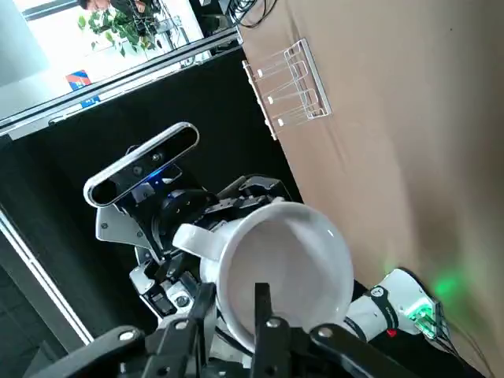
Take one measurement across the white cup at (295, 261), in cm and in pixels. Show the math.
Actual size ≈ 7.4 cm
Opposite edges: (216, 287), (345, 246)
Apparent size = √((345 - 216)² + (287 - 246)²) = 135 px
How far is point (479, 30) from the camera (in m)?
0.445
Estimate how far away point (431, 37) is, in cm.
51.7
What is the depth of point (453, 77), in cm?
51.3
